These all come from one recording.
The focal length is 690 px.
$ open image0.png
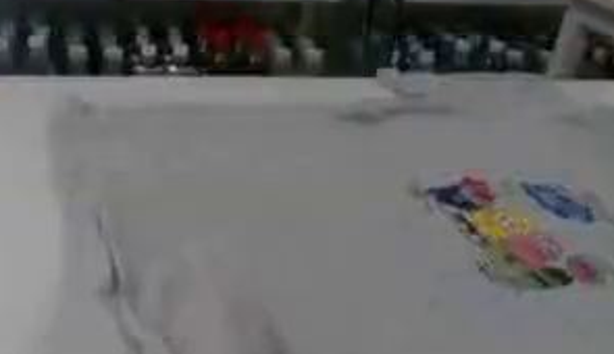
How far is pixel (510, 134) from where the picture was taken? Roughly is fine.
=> 67 cm
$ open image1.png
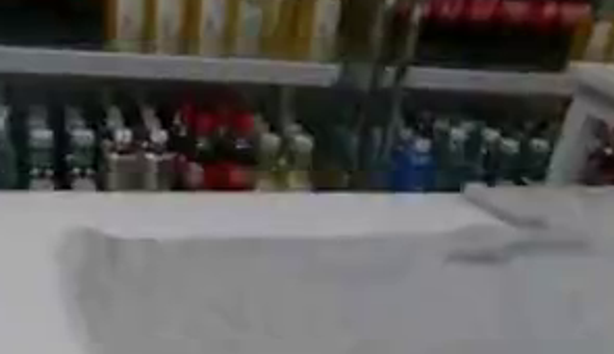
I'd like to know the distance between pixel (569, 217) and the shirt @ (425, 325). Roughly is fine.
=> 25 cm
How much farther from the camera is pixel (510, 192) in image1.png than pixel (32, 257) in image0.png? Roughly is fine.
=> 22 cm
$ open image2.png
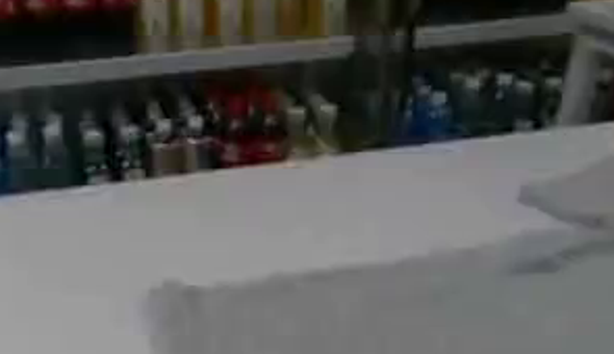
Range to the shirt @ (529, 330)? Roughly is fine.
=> 46 cm
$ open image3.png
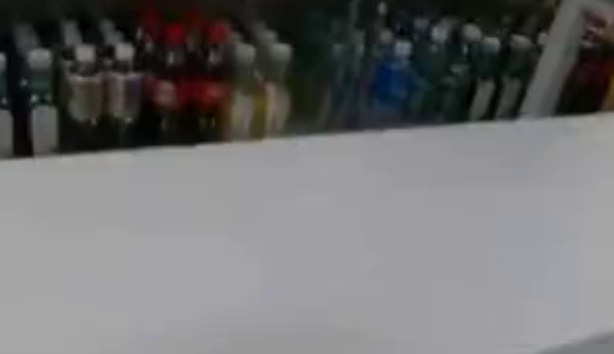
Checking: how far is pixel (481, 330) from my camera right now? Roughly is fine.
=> 32 cm
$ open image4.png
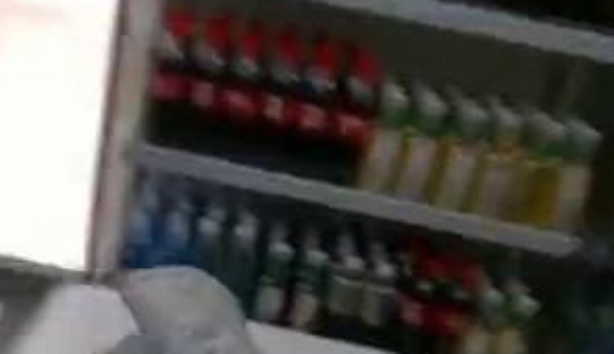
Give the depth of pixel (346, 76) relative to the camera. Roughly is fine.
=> 135 cm
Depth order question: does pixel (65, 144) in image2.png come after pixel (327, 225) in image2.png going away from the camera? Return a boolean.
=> true
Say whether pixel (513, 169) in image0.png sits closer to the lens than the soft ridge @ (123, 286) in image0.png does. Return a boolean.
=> false
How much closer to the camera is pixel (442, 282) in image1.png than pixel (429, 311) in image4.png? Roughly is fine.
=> 96 cm
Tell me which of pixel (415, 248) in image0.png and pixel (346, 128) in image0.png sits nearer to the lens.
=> pixel (415, 248) in image0.png
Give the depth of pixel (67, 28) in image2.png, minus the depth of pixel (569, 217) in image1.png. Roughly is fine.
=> 70 cm
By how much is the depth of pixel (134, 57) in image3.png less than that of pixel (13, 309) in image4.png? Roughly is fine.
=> 75 cm
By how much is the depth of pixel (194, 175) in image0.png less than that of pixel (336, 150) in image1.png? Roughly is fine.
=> 88 cm
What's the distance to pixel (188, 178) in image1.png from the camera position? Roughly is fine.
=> 131 cm
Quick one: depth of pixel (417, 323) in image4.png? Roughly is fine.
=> 143 cm
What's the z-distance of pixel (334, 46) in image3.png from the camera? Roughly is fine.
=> 125 cm
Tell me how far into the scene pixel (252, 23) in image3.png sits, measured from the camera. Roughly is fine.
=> 137 cm
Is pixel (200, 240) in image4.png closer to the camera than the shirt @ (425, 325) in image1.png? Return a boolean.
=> false
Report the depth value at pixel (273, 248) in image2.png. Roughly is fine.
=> 54 cm
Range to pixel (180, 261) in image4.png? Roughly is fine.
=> 137 cm
